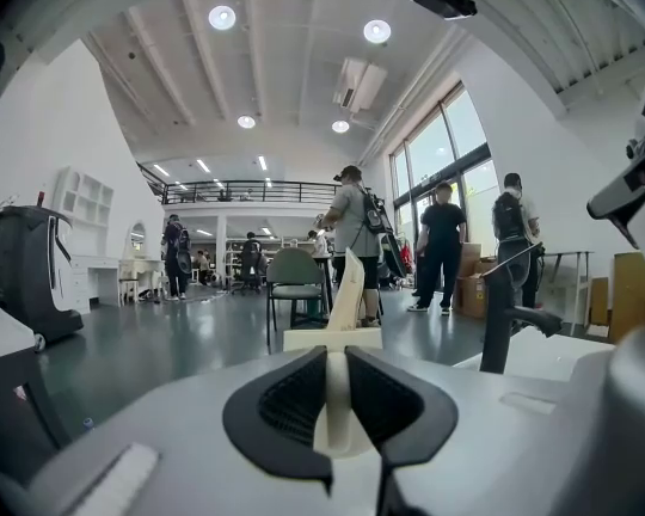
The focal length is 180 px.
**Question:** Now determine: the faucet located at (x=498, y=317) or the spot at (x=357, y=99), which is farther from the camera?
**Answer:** The spot at (x=357, y=99)

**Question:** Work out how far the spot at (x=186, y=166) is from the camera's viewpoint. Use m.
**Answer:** 6.28 m

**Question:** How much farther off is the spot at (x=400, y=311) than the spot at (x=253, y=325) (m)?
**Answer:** 0.48 m

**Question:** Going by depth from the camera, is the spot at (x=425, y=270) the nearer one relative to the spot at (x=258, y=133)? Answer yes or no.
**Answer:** Yes

